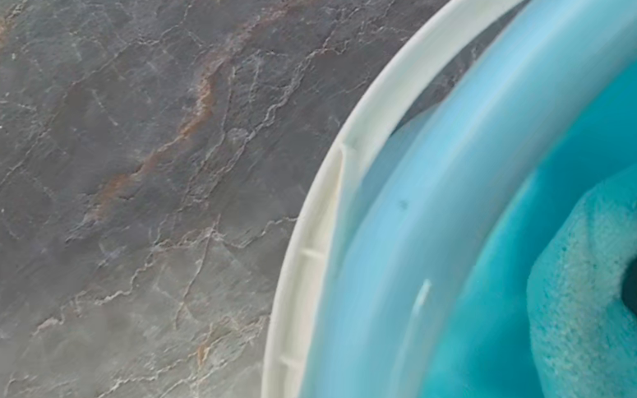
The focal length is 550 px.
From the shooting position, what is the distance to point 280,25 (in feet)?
0.933

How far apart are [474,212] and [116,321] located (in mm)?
244

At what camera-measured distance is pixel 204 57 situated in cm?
28.3

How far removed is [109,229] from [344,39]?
149mm

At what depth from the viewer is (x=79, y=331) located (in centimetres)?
28.0

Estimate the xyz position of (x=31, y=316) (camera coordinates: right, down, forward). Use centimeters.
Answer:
(-13.8, 5.1, 28.0)

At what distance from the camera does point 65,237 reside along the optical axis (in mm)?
281

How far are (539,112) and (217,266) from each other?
0.227 m

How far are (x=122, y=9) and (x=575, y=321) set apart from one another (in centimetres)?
24.8

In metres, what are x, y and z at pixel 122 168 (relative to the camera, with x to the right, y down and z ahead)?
(-0.098, -0.016, 0.282)

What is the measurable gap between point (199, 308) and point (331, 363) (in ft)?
0.704

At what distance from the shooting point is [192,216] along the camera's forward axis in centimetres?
28.1

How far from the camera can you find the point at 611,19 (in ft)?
0.231

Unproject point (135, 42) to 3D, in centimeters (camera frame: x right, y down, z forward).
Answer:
(-9.5, -7.8, 28.4)

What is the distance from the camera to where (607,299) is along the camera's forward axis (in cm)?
17.6

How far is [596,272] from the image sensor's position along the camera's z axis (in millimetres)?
175

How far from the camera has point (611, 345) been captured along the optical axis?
0.587ft
